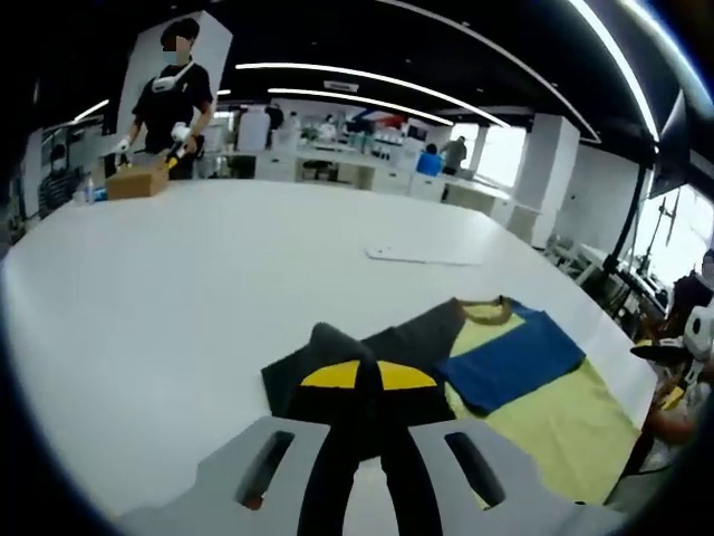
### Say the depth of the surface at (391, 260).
48.1 cm

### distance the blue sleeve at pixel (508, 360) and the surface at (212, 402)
36.2 cm

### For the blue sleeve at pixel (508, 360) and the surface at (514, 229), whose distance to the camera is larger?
the surface at (514, 229)

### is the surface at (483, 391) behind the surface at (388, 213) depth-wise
nope

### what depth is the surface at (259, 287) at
32.8 cm

